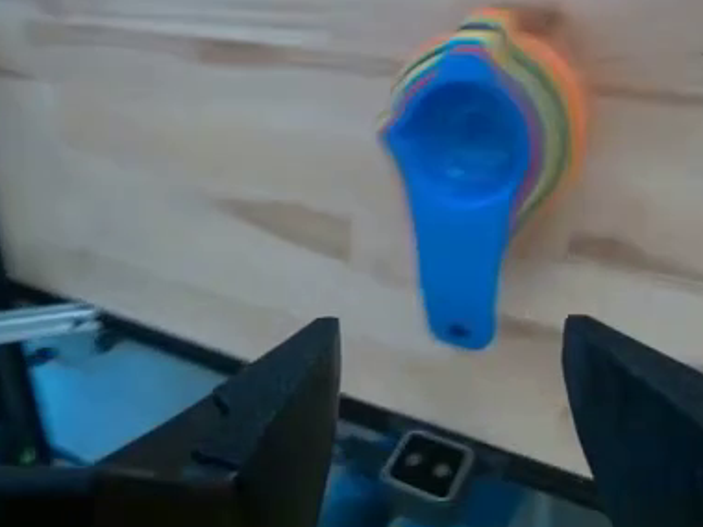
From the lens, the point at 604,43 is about 0.256 m away.
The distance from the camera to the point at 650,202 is 0.273 m.
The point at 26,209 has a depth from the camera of 0.515 m.
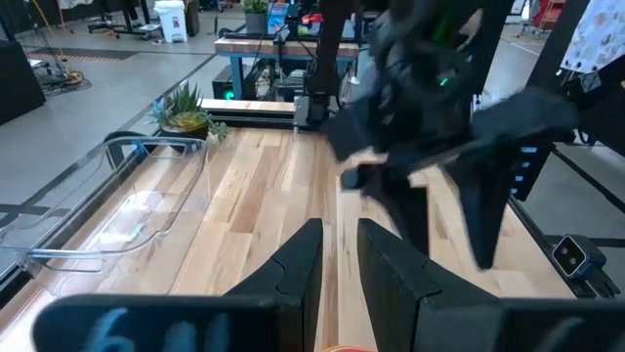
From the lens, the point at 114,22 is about 5.922 m away.
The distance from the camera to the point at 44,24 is 4.706 m.
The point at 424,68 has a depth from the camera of 0.225 m.
